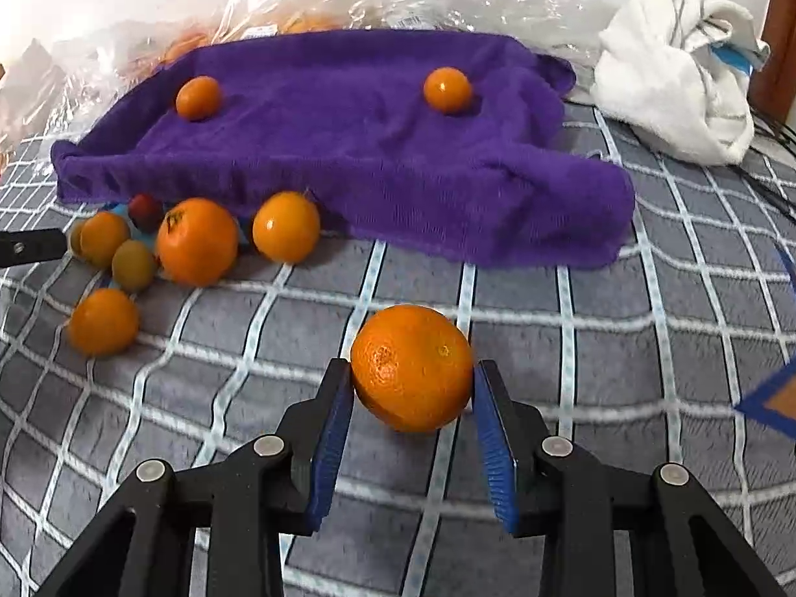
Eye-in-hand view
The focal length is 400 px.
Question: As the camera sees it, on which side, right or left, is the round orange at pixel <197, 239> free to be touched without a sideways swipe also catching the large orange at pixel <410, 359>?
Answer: left

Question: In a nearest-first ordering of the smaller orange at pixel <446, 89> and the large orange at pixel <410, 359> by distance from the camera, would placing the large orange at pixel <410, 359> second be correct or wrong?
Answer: wrong

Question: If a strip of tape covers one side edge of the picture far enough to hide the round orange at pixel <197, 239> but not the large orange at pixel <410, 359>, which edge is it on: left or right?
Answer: left

